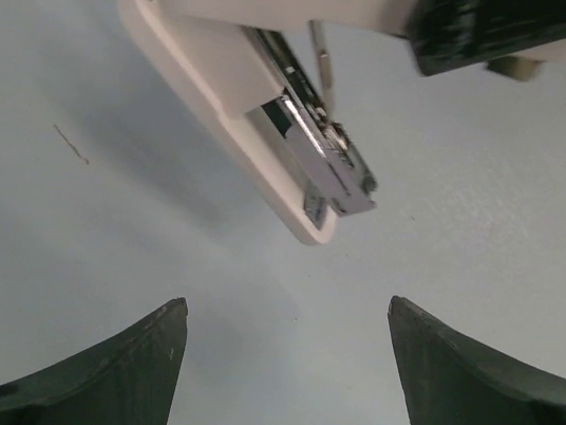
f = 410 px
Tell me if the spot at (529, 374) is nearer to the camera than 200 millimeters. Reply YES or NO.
YES.

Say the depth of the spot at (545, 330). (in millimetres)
Approx. 226 millimeters.

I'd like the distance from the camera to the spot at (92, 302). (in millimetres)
Approx. 205 millimeters.

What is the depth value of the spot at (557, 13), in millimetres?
Approx. 73 millimeters.

